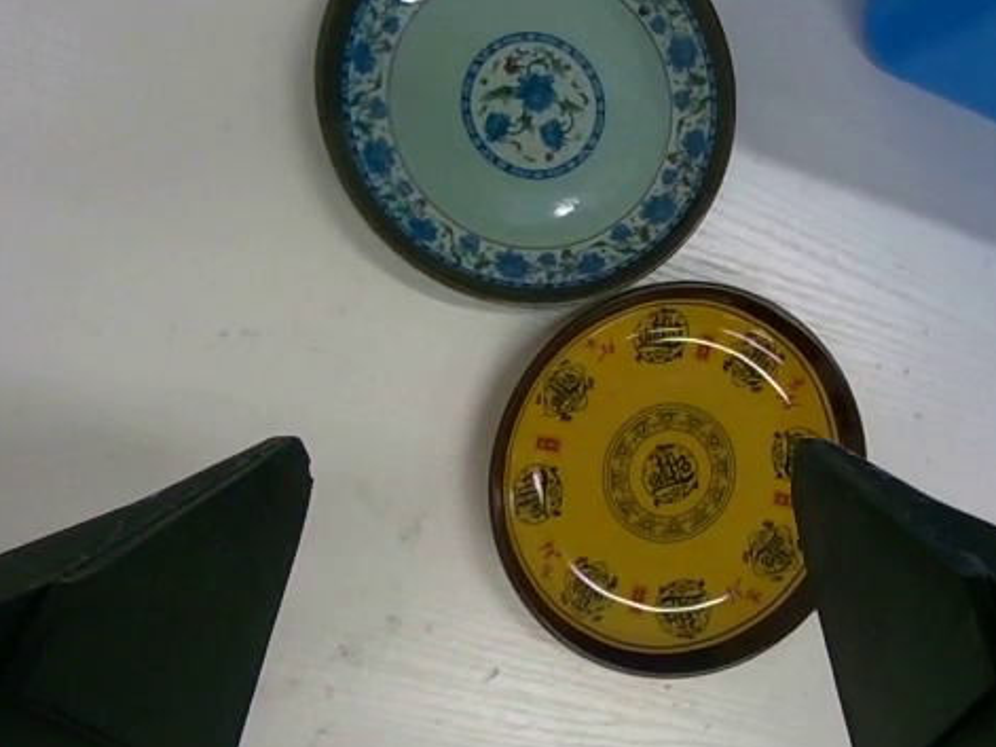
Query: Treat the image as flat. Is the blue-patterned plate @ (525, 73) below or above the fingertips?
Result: above
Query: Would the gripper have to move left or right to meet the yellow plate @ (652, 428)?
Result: right
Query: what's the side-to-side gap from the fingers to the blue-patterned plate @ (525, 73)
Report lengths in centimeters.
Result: 1.8 cm left
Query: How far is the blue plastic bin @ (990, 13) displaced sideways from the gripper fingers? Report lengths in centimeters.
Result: 12.8 cm right
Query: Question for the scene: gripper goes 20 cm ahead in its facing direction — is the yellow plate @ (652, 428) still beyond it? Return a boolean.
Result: false
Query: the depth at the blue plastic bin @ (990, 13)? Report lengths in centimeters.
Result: 25.1 cm
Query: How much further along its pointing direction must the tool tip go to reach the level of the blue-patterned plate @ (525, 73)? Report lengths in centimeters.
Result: 19.2 cm
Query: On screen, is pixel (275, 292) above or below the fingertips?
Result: above
